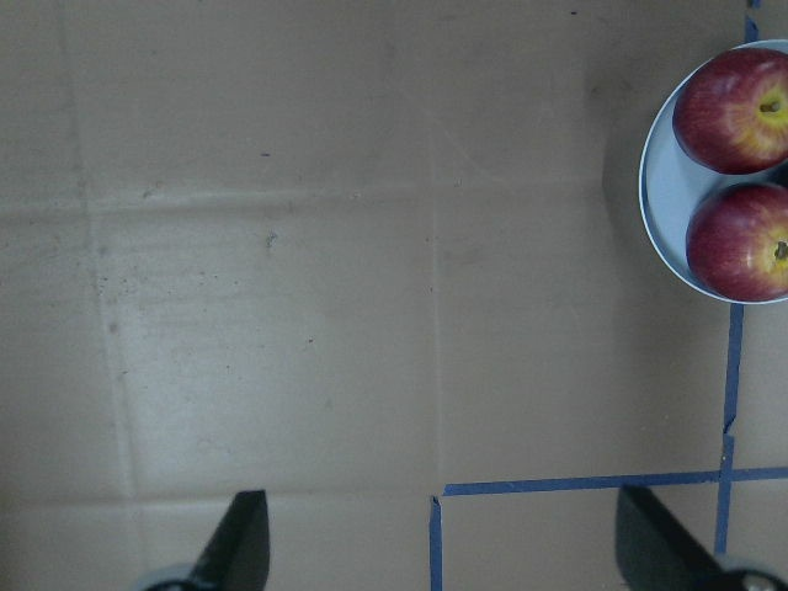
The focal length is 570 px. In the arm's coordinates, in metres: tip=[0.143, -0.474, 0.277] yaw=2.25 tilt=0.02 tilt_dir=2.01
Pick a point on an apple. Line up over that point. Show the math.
Apple: at (731, 104)
Spot straight below the gripper: (408, 334)
Gap right in the picture ≈ 0.195 m
Gap up in the picture ≈ 0.148 m
Picture right, in the arm's axes = (cos(yaw), sin(yaw)) = (cos(2.25), sin(2.25)) = (-0.628, 0.778)
Picture up, in the arm's axes = (-sin(yaw), cos(yaw)) = (-0.778, -0.628)
Move = gap right × picture right + gap up × picture up = 0.195 × (-0.628, 0.778) + 0.148 × (-0.778, -0.628) = (-0.238, 0.059) m
Goal = tip + move = (0.143, -0.474) + (-0.238, 0.059) = (-0.095, -0.415) m
Length of the move = √((-0.238)² + 0.059²) = 0.245 m
Lined up before moving (within 0.02 m)? 0.245 ≥ 0.02, so no
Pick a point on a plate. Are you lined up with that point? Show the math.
Plate: at (674, 184)
Spot straight below the gripper: (408, 334)
Gap right in the picture ≈ 0.193 m
Gap up in the picture ≈ 0.107 m
Picture right, in the arm's axes = (cos(yaw), sin(yaw)) = (cos(2.25), sin(2.25)) = (-0.628, 0.778)
Picture up, in the arm's axes = (-sin(yaw), cos(yaw)) = (-0.778, -0.628)
Move = gap right × picture right + gap up × picture up = 0.193 × (-0.628, 0.778) + 0.107 × (-0.778, -0.628) = (-0.204, 0.083) m
Goal = tip + move = (0.143, -0.474) + (-0.204, 0.083) = (-0.061, -0.391) m
Length of the move = √((-0.204)² + 0.083²) = 0.220 m
Lined up (within 0.02 m)? 0.220 ≥ 0.02, so no
